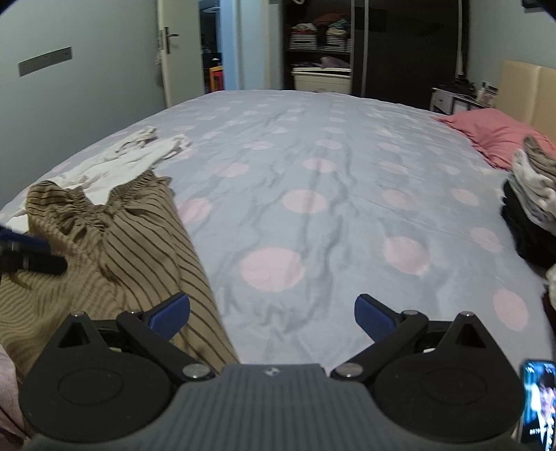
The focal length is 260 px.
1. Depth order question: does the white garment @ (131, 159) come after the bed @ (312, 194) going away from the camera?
yes
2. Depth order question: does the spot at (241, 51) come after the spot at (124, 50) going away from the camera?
yes
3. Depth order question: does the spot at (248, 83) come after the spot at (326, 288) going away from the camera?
yes
